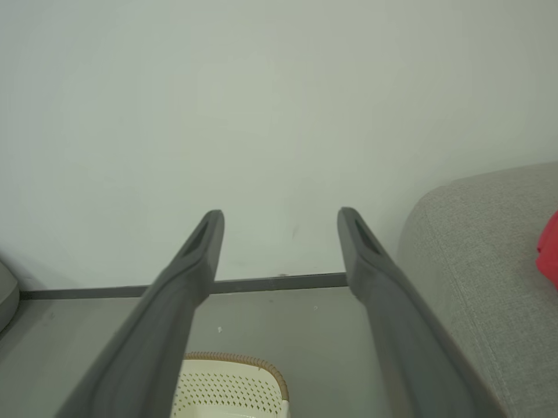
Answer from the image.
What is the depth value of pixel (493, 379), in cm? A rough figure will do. The camera is 20 centimetres from pixel (493, 379).
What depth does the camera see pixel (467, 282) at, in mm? Pixel (467, 282) sits about 267 millimetres away.
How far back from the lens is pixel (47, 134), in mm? About 571 millimetres.
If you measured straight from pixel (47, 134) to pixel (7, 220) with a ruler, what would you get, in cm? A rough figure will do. They're about 39 centimetres apart.
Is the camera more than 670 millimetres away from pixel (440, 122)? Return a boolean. false
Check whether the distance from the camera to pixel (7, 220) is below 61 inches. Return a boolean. true
